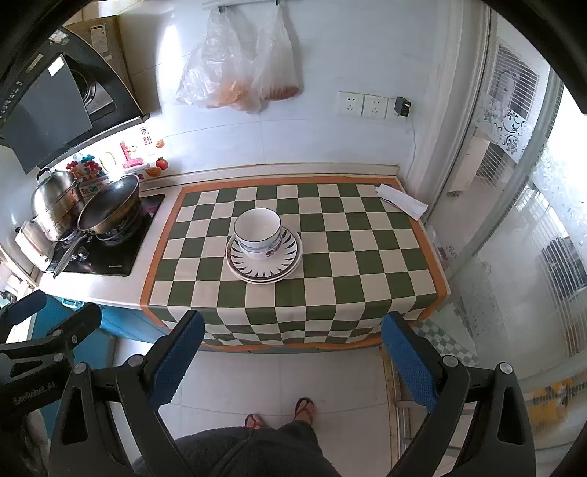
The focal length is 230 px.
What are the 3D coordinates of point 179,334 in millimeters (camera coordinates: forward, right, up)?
(86, -53, -39)

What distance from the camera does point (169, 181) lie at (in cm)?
84.3

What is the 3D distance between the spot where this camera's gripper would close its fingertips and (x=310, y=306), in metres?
0.438

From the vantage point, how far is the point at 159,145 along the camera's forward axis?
0.708m

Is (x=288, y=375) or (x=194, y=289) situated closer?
(x=194, y=289)

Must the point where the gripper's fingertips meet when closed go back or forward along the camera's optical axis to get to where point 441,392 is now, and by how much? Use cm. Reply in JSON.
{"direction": "back", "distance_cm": 7.5}

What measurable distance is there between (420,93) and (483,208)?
460 mm

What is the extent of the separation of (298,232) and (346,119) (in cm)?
44.5

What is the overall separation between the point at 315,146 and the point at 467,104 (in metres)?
0.593

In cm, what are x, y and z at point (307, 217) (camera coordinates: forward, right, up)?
(73.3, 3.1, 9.8)

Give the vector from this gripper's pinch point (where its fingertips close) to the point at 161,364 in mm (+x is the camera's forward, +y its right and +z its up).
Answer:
(-62, -53, -9)

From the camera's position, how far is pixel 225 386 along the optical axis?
1.030 meters

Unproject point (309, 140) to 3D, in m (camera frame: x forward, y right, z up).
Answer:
(0.772, 0.042, 0.395)

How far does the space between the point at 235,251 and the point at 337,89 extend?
2.002 feet

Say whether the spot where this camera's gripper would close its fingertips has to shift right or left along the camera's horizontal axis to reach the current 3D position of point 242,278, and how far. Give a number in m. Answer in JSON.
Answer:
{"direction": "left", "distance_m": 0.142}

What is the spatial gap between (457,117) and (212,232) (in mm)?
915

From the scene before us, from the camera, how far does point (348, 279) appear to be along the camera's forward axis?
59.6 cm

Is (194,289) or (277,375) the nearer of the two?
(194,289)

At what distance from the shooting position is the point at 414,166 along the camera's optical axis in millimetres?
790

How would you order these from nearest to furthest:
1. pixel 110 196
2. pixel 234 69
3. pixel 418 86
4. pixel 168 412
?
pixel 234 69 < pixel 418 86 < pixel 110 196 < pixel 168 412

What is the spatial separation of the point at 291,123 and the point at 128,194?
68.8cm

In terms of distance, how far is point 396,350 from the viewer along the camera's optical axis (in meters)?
0.091

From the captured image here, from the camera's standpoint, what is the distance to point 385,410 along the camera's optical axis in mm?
935

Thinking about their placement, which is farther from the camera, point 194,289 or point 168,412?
point 168,412

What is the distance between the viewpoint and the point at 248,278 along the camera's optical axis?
0.554 meters

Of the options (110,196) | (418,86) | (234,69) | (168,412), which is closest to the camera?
(234,69)

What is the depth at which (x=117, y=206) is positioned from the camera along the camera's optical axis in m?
0.696
